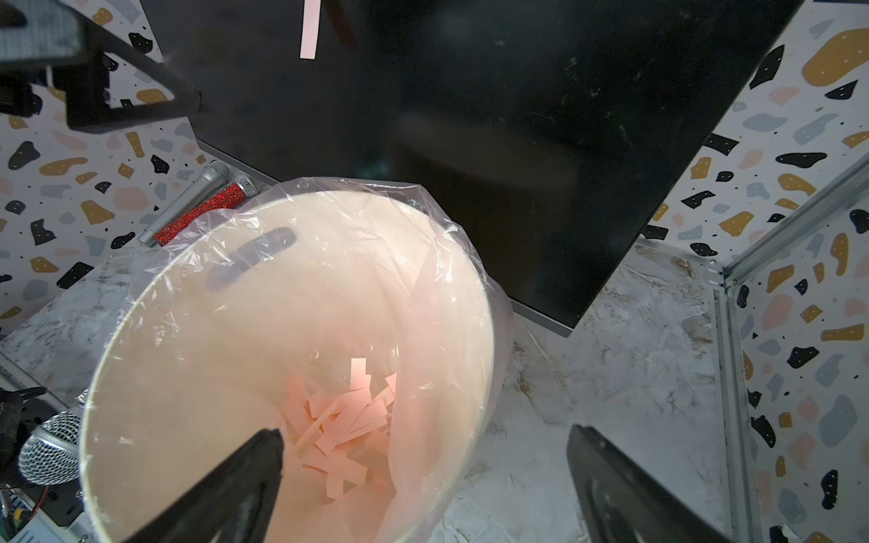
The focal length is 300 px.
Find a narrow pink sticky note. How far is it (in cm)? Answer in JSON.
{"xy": [336, 464], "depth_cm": 33.3}
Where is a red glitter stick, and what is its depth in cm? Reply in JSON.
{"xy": [242, 189], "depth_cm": 68.1}
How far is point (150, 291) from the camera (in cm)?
22.5
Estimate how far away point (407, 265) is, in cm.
32.3
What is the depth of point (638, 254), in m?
0.62
